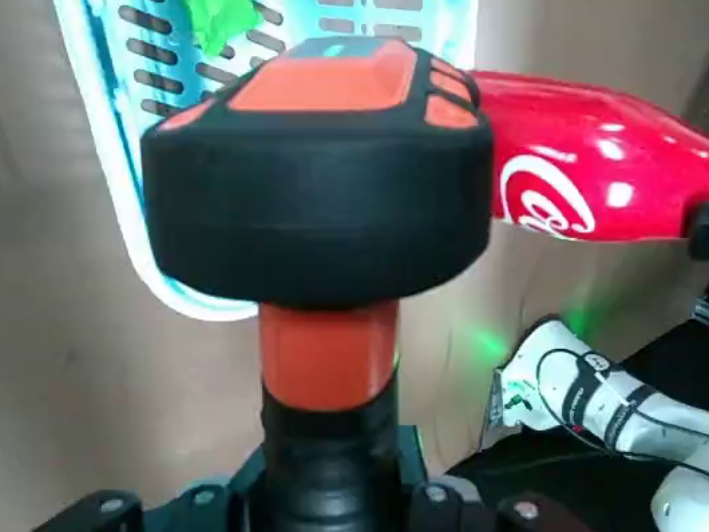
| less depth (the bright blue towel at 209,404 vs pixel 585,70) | not visible |
